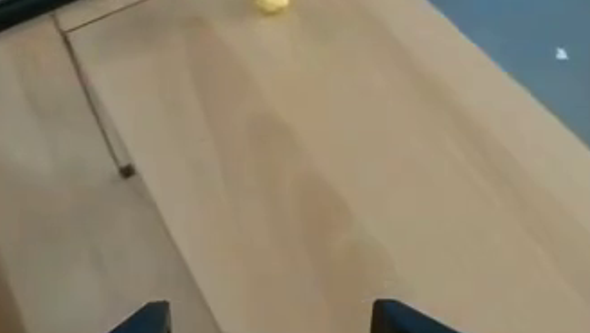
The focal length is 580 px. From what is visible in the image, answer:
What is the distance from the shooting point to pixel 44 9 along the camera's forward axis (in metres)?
0.58

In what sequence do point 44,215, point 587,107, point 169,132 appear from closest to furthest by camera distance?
1. point 169,132
2. point 44,215
3. point 587,107

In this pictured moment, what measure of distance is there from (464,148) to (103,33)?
0.22m

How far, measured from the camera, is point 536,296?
251mm

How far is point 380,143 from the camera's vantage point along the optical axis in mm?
297

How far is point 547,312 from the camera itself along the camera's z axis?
0.25 meters

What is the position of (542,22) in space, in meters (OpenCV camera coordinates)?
(0.697, -0.404, 1.794)

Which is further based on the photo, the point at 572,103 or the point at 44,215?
the point at 572,103

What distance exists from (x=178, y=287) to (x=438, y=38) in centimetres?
23.4

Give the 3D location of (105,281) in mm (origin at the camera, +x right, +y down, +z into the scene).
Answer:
(-140, 84, 409)

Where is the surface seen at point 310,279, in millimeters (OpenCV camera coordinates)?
(6, 50, 255)

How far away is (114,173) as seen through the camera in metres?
0.47

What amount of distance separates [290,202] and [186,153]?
0.06 m

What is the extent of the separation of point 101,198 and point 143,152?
17.6 centimetres

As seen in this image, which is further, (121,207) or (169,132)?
(121,207)

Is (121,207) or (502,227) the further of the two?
(121,207)

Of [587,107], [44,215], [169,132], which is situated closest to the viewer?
[169,132]

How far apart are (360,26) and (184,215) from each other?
15.4cm

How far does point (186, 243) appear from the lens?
0.27 meters

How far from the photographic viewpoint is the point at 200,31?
1.144ft

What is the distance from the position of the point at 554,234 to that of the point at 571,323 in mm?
41

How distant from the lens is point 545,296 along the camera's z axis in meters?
0.25

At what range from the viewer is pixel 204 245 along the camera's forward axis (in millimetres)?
265
